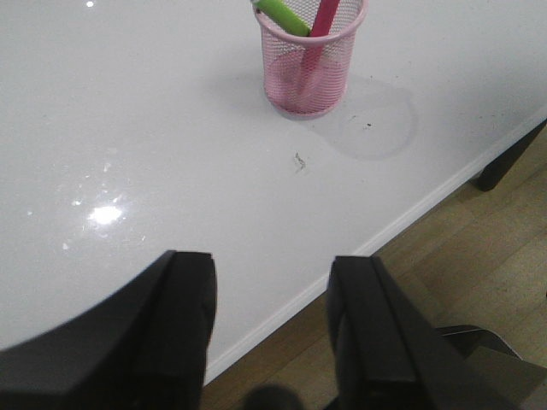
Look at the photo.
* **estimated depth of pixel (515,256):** 1129 millimetres.
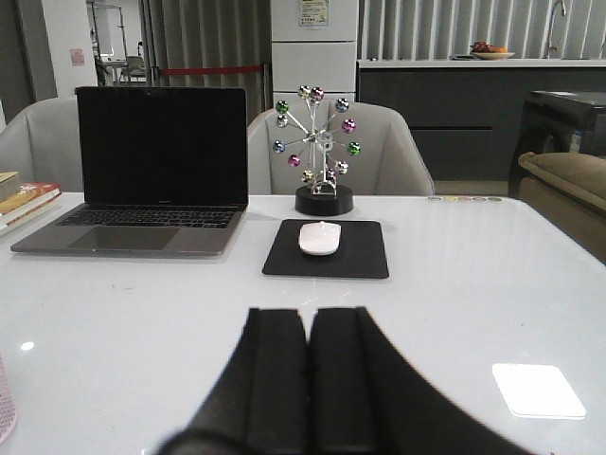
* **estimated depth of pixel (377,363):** 93 millimetres.
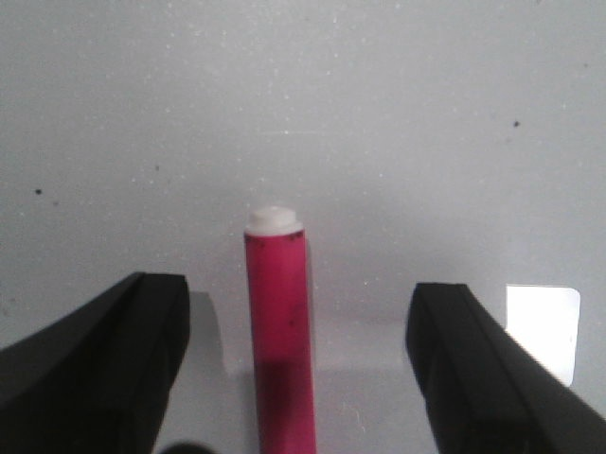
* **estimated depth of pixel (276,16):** 124 millimetres.
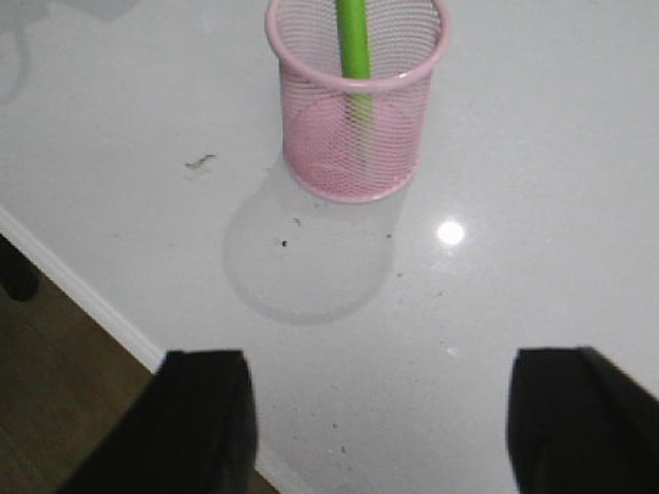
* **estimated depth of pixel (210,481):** 88 millimetres.
